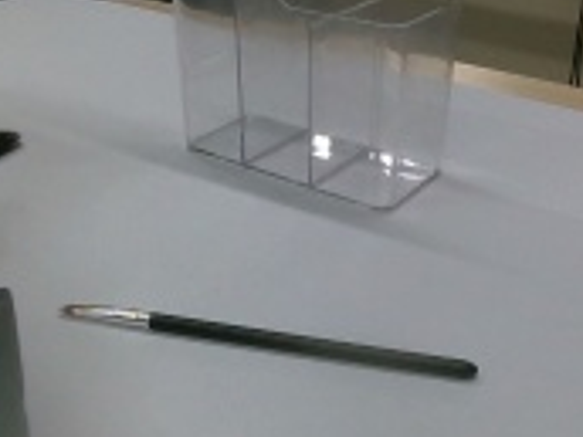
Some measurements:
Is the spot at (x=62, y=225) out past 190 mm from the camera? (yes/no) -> Yes
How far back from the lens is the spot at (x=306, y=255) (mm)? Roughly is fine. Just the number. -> 305
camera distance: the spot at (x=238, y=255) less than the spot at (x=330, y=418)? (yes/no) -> No
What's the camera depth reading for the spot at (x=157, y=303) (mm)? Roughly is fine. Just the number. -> 279
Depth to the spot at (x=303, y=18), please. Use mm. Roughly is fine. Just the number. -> 316
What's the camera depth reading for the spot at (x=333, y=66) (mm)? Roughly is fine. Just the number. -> 316
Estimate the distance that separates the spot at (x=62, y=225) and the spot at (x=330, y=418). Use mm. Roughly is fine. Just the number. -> 165
